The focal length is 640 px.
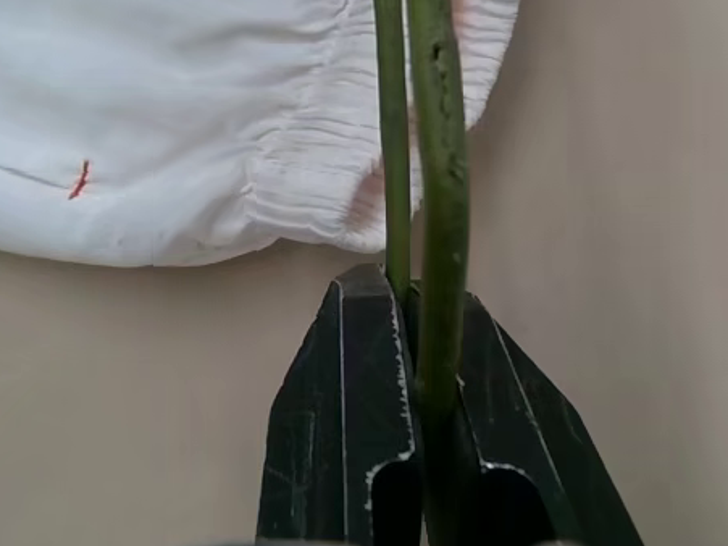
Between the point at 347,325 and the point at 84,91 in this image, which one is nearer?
the point at 347,325

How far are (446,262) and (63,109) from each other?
128mm

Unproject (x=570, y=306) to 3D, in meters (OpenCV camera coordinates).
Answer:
(0.046, 0.007, 0.144)

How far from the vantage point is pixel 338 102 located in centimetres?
13.8

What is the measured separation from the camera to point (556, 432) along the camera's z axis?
0.06 metres

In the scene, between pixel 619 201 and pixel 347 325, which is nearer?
pixel 347 325

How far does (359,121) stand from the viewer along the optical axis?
0.13 meters

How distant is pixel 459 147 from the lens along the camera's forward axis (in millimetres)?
60

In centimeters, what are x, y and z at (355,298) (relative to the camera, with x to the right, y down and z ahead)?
(-0.1, 0.3, 7.8)

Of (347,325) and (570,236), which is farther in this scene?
(570,236)

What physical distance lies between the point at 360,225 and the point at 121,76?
0.255 feet

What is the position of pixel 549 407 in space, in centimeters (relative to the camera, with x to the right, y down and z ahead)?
(1.9, 1.4, 6.7)

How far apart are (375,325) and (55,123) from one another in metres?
0.12

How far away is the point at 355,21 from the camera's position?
14.5cm

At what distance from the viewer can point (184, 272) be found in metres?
0.15

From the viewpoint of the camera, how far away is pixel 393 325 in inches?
2.89

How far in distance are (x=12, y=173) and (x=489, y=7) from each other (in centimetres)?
11.8

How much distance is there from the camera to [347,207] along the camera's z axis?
125mm

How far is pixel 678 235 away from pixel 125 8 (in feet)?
0.48

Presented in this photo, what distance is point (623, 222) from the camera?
149 millimetres

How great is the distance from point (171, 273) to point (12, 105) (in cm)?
6.1
